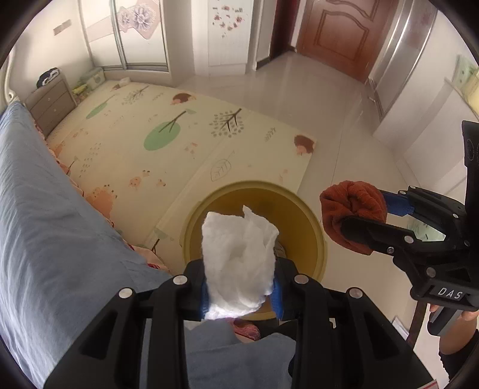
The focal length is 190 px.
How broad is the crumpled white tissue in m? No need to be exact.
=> ~0.04 m
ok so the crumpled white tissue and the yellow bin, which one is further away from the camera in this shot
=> The yellow bin
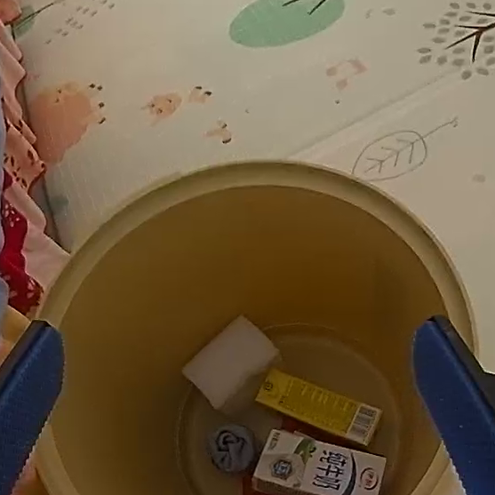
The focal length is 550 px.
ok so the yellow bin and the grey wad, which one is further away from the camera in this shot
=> The grey wad
